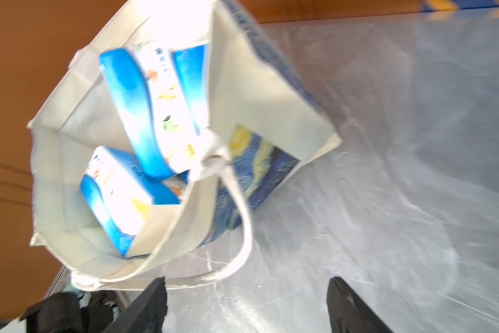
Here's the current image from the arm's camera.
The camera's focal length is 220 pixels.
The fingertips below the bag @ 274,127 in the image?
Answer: yes
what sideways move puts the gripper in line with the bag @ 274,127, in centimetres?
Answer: 3.1 right
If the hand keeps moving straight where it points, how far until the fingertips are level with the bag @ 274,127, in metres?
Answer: 0.195
